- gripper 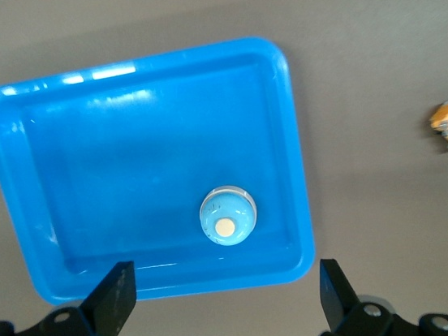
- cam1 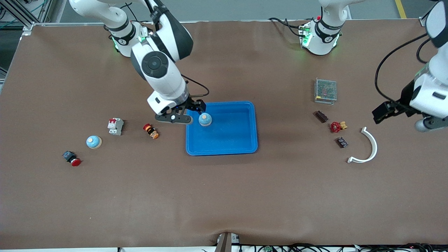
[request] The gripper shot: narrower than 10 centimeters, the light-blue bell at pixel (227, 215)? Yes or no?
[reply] Yes
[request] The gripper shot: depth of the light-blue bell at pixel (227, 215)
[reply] 32.5 centimeters
